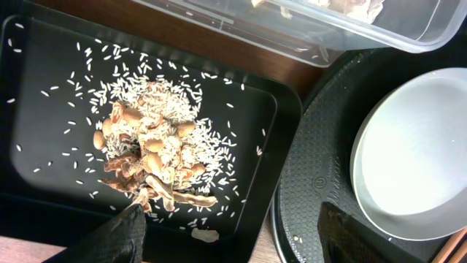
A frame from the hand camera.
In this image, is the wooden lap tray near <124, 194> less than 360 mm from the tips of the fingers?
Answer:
No wooden lap tray visible.
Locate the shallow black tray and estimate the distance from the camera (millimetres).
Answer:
<44, 197>, 231 mm
